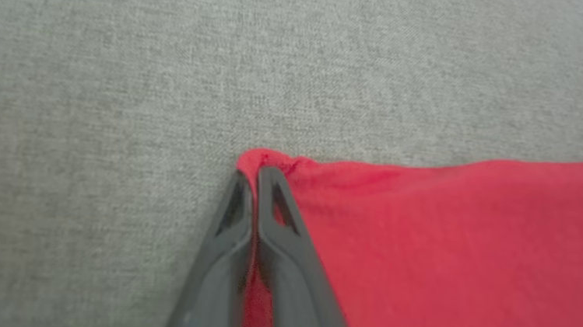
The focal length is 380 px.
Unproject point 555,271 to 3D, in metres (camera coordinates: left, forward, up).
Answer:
(-0.078, 0.118, -0.032)

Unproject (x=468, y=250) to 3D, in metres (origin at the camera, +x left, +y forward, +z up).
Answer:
(-0.049, 0.110, -0.024)

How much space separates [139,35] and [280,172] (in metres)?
0.057

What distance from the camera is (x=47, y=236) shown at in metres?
0.076

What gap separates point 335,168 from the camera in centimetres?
10.7

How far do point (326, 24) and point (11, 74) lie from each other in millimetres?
96

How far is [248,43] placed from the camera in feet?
0.380

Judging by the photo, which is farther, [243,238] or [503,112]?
[503,112]

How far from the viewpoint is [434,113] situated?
130 millimetres

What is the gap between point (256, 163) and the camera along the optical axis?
9.8 centimetres

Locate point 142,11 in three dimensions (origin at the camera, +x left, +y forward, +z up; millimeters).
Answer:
(44, 108, 45)

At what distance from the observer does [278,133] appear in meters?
0.106

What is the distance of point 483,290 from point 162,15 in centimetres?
12.0

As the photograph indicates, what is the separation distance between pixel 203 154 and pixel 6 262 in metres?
0.049

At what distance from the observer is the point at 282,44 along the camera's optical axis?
4.73 inches

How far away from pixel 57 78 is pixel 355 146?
8.3 cm

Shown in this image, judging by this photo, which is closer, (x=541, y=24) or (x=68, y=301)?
(x=68, y=301)

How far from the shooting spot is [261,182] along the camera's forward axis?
0.306 feet

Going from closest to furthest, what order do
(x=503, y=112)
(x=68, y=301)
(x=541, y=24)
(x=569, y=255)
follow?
(x=68, y=301), (x=569, y=255), (x=503, y=112), (x=541, y=24)

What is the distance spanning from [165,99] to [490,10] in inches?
5.82

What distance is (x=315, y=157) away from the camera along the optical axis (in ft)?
0.350

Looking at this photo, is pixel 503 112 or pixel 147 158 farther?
pixel 503 112

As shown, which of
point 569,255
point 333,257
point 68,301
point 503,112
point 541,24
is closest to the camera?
point 68,301
